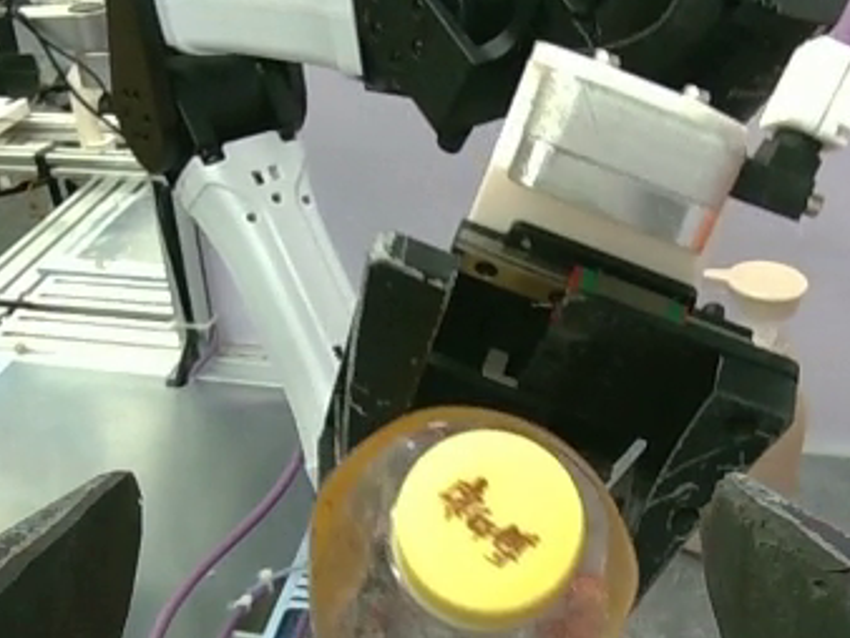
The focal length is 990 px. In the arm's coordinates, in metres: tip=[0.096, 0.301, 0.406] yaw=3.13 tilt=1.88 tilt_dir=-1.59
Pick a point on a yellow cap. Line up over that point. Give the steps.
Yellow cap: pixel (491, 526)
Where the gripper would land: (419, 516)
Offset right in the image ≈ 0.011 m
Offset up in the image ≈ 0.000 m
Image right, in the arm's axes = (cos(yaw), sin(yaw)) = (cos(3.13), sin(3.13)) = (-1.000, 0.012)
Image up, in the arm's axes = (-sin(yaw), cos(yaw)) = (-0.012, -1.000)
Move = offset right × image right + offset up × image up = 0.011 × (-1.000, 0.012) + 0.000 × (-0.012, -1.000) = (-0.011, 0.000) m
Target = tip + move = (0.096, 0.301) + (-0.011, 0.000) = (0.085, 0.301) m
Distance to move = √((-0.011)² + 0.000²) = 0.011 m
Lined up already (within 0.02 m)? 0.011 < 0.02, so yes
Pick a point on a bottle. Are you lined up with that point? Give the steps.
Bottle: pixel (474, 571)
Where the gripper would land: (419, 516)
Offset right in the image ≈ 0.008 m
Offset up in the image ≈ -0.006 m
Image right, in the arm's axes = (cos(yaw), sin(yaw)) = (cos(3.13), sin(3.13)) = (-1.000, 0.012)
Image up, in the arm's axes = (-sin(yaw), cos(yaw)) = (-0.012, -1.000)
Move = offset right × image right + offset up × image up = 0.008 × (-1.000, 0.012) + (-0.006) × (-0.012, -1.000) = (-0.008, 0.006) m
Target = tip + move = (0.096, 0.301) + (-0.008, 0.006) = (0.088, 0.307) m
Distance to move = √((-0.008)² + 0.006²) = 0.010 m
Lined up (within 0.02 m)? 0.010 < 0.02, so yes
